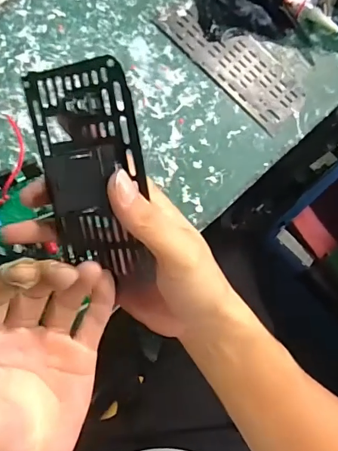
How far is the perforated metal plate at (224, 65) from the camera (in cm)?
39.3
